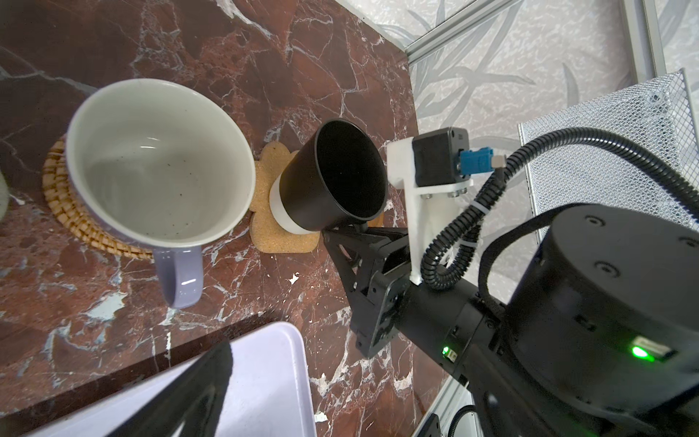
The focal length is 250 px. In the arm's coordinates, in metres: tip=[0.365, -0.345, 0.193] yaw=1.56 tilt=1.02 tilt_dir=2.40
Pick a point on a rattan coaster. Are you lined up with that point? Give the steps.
Rattan coaster: at (72, 211)
Spot straight below the gripper: (192, 314)
Offset right in the picture: about -0.082 m
Offset up in the picture: about 0.070 m
Picture right, in the arm's axes = (cos(yaw), sin(yaw)) = (cos(1.56), sin(1.56)) = (0.011, 1.000)
Picture up, in the arm's axes = (-sin(yaw), cos(yaw)) = (-1.000, 0.011)
Move = offset right * picture right + offset up * picture up = -0.082 * (0.011, 1.000) + 0.070 * (-1.000, 0.011) = (-0.071, -0.081) m
Goal = tip + move = (0.365, -0.345) + (-0.071, -0.081) = (0.294, -0.426) m
Length of the move = sqrt((-0.071)^2 + (-0.081)^2) = 0.108 m
Lined up (within 0.02 m)? 0.108 >= 0.02, so no
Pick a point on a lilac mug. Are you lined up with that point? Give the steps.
Lilac mug: at (158, 158)
Spot straight below the gripper: (192, 314)
Offset right in the picture: about -0.042 m
Offset up in the picture: about 0.118 m
Picture right, in the arm's axes = (cos(yaw), sin(yaw)) = (cos(1.56), sin(1.56)) = (0.011, 1.000)
Picture up, in the arm's axes = (-sin(yaw), cos(yaw)) = (-1.000, 0.011)
Move = offset right * picture right + offset up * picture up = -0.042 * (0.011, 1.000) + 0.118 * (-1.000, 0.011) = (-0.118, -0.041) m
Goal = tip + move = (0.365, -0.345) + (-0.118, -0.041) = (0.247, -0.386) m
Length of the move = sqrt((-0.118)^2 + (-0.041)^2) = 0.125 m
Lined up (within 0.02 m)? 0.125 >= 0.02, so no
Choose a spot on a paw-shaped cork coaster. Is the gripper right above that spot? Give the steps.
Paw-shaped cork coaster: at (272, 236)
Spot straight below the gripper: (192, 314)
Offset right in the picture: about 0.065 m
Offset up in the picture: about 0.071 m
Picture right, in the arm's axes = (cos(yaw), sin(yaw)) = (cos(1.56), sin(1.56)) = (0.011, 1.000)
Picture up, in the arm's axes = (-sin(yaw), cos(yaw)) = (-1.000, 0.011)
Move = offset right * picture right + offset up * picture up = 0.065 * (0.011, 1.000) + 0.071 * (-1.000, 0.011) = (-0.070, 0.066) m
Goal = tip + move = (0.365, -0.345) + (-0.070, 0.066) = (0.295, -0.279) m
Length of the move = sqrt((-0.070)^2 + 0.066^2) = 0.096 m
Lined up (within 0.02 m)? 0.096 >= 0.02, so no
